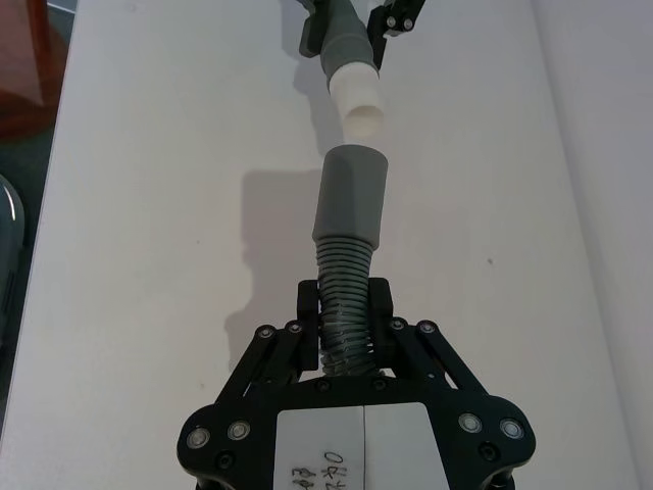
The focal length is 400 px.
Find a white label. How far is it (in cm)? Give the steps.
Location: (362, 449)
Opposite edges: (275, 446), (437, 446)
Size in pixels = 437 − 275 = 162 px
True size ≈ 4.0 cm
Distance = focal length × true size / size in pixels = 400 × 4.0 / 162 = 9.9 cm
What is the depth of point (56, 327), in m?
0.175
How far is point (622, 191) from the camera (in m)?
0.413
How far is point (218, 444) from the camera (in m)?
0.101
